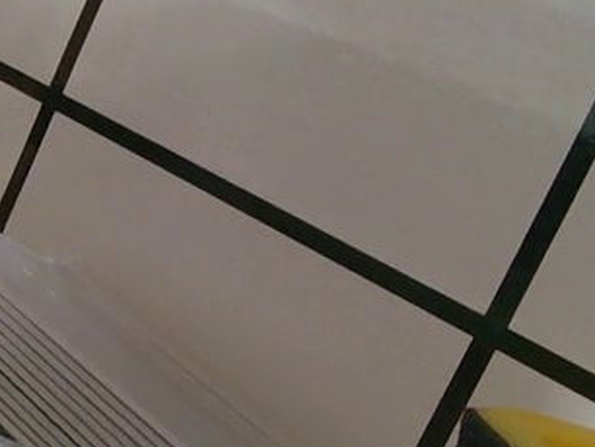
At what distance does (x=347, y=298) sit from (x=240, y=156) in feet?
0.109

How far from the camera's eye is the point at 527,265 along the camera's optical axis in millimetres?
130

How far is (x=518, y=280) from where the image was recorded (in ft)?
0.429

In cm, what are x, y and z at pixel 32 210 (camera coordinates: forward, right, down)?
(16.2, -5.8, -0.3)

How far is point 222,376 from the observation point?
14.7cm

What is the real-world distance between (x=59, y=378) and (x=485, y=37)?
0.293ft

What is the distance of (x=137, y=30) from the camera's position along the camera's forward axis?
0.155 metres

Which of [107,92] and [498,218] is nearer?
[498,218]

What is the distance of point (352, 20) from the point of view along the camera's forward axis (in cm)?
14.0

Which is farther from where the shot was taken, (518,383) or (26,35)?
(26,35)

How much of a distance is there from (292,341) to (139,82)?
0.060 metres

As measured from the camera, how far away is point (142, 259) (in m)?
0.153

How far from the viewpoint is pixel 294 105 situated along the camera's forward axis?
0.471 ft

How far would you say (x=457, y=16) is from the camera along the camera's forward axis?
0.134 metres

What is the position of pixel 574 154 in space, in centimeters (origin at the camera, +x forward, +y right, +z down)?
(12.8, 4.4, -1.1)

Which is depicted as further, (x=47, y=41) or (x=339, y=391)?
(x=47, y=41)

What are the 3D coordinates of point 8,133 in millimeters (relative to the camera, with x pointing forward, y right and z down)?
(164, -64, -20)

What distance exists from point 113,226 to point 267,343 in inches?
1.57

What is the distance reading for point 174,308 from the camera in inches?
5.93

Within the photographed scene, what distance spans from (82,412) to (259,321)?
0.061m
